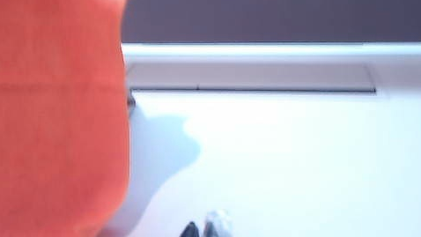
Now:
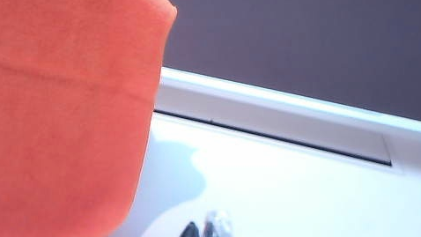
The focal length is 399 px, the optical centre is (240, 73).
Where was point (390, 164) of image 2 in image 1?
[375, 91]
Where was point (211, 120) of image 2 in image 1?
[198, 86]
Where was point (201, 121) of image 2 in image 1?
[187, 89]
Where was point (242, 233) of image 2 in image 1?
[238, 187]
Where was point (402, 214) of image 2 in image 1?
[387, 137]
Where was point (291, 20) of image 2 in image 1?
out of view
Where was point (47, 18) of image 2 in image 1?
[0, 31]
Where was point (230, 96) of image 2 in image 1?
[213, 58]
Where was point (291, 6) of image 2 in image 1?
out of view
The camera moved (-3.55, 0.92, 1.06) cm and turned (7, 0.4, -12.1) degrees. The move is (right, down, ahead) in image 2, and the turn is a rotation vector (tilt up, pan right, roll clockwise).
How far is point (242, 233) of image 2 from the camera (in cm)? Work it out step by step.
In image 1: (238, 187)
Lens distortion: small
With the camera's turn undone = (238, 187) rotated by (-7, -0.4, 12.1) degrees = (205, 238)
Disparity in x = 205 - 242 = -37 px
Pixels from centre = 205 - 240 = -35 px
Depth = (focal length × move right - pixels from centre × move ahead) / disparity = (399 × (-3.55) - (-35) × 1.06) / (-37) = (-1416.45 - (-37.1)) / (-37) = -1379.35 / (-37) = 37.3 cm
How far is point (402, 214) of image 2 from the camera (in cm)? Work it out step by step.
In image 1: (387, 137)
Lens distortion: small
With the camera's turn undone = (387, 137) rotated by (-7, -0.4, 12.1) degrees = (366, 218)
Disparity in x = 366 - 402 = -36 px
Pixels from centre = 366 - 240 = 126 px
Depth = (focal length × move right - pixels from centre × move ahead) / disparity = (399 × (-3.55) - 126 × 1.06) / (-36) = (-1416.45 - 133.56) / (-36) = -1550.01 / (-36) = 43.1 cm
